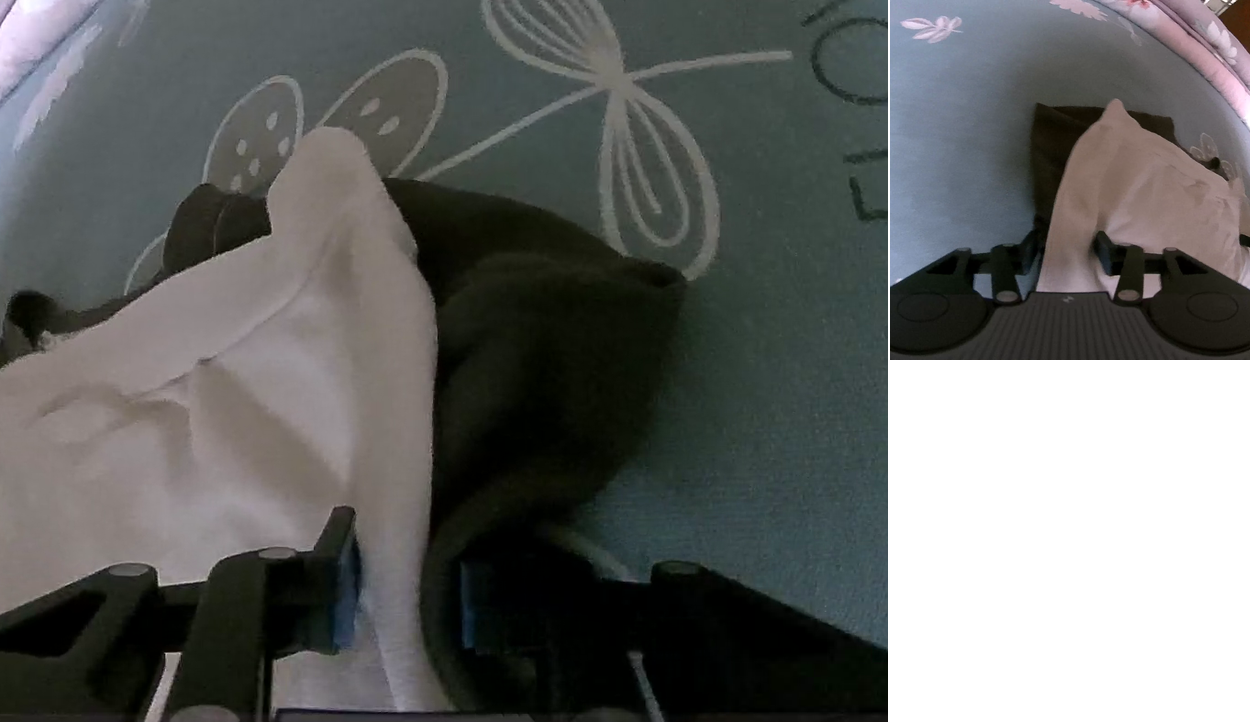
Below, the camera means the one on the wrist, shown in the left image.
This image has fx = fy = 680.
**What is the depth value of the word FLOWERS located at (855, 41)?**
5.3 inches

**What depth does the camera see the dark garment located at (552, 362) at?**
5.0 inches

**Would you say the surface at (541, 497) or the surface at (497, 145) is farther from the camera?**
the surface at (497, 145)

**How far away from the viewer does the white garment located at (176, 417) sit?**
7.8 inches

**the depth at the surface at (875, 579)?**
4.0 inches

